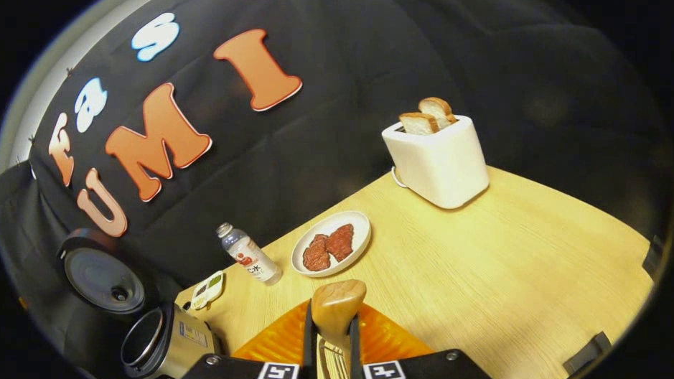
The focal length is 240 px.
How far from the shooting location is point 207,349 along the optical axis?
253 millimetres

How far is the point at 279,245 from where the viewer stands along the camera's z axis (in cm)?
62.7

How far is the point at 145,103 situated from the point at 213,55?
27.1 cm

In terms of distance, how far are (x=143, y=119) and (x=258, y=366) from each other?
2.576ft

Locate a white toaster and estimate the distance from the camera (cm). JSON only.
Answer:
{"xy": [437, 166], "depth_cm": 33.0}

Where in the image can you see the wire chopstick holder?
(334, 367)

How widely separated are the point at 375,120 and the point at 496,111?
0.416 metres

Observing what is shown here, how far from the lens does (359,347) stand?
8.0 cm

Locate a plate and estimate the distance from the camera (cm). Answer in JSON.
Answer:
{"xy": [306, 236], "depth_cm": 53.7}

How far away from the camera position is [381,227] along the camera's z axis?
449mm

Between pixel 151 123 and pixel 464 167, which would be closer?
pixel 464 167

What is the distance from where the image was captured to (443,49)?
568mm

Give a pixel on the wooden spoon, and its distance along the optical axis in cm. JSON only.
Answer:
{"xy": [337, 302], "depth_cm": 10.5}

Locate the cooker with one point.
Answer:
[164, 346]

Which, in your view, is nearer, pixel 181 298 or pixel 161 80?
pixel 161 80

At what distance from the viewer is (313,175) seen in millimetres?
658

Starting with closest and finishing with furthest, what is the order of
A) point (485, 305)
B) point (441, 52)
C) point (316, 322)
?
point (316, 322) < point (485, 305) < point (441, 52)

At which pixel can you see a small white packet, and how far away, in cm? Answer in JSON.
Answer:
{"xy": [208, 290], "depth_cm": 56.3}

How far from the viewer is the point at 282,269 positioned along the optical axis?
499mm

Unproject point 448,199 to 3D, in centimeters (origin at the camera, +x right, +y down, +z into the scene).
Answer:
(18.9, 1.8, 35.5)

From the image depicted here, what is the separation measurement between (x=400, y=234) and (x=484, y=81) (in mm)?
616

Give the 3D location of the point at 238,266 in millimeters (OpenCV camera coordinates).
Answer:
(-309, 274, 637)

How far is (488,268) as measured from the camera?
236 millimetres
